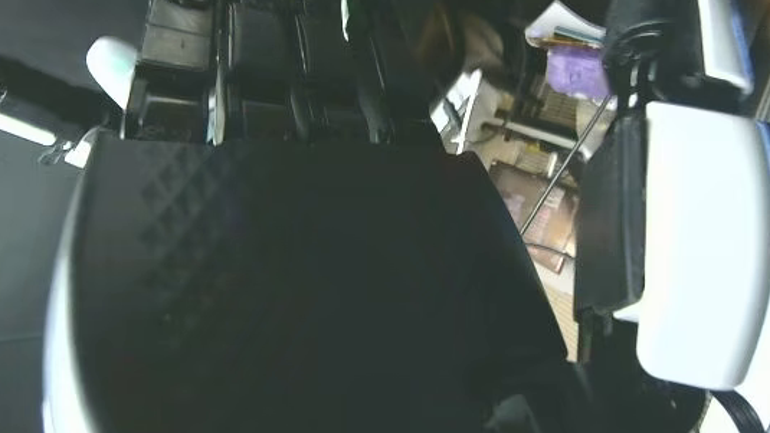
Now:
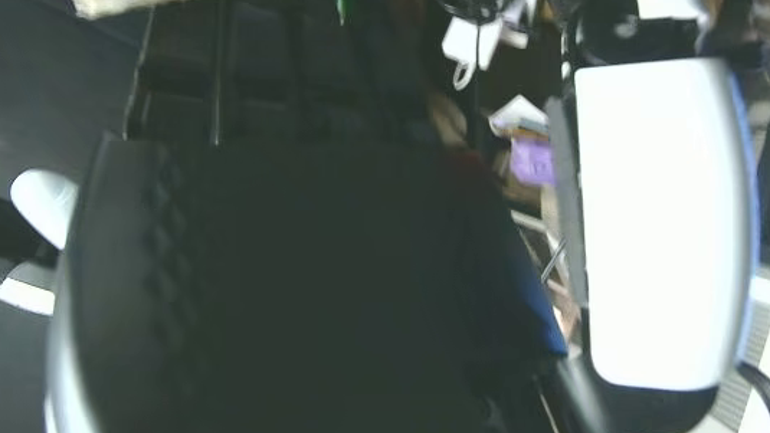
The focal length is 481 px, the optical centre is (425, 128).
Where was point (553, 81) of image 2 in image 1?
out of view
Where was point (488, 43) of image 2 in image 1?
out of view
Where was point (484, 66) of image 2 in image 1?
out of view
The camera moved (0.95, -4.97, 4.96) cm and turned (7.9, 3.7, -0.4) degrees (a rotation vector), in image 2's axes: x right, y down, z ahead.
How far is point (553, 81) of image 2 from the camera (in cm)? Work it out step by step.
In image 1: out of view, so can't triangulate
Estimated depth ≈ 79.3 cm
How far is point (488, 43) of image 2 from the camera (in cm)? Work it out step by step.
In image 1: out of view, so can't triangulate
Estimated depth ≈ 84.2 cm
